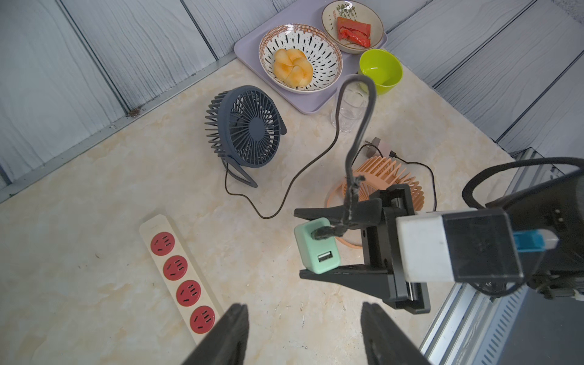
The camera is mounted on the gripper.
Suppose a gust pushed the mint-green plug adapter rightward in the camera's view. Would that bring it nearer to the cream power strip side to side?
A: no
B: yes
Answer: A: no
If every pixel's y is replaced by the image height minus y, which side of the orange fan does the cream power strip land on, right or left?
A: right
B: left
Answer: B: left
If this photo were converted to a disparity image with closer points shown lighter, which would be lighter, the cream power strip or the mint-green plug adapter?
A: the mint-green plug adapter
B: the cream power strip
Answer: A: the mint-green plug adapter
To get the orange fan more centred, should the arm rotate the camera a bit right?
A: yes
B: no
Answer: A: yes
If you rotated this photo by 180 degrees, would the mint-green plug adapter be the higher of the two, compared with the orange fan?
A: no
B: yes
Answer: B: yes
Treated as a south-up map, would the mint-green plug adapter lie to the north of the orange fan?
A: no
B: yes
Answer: B: yes
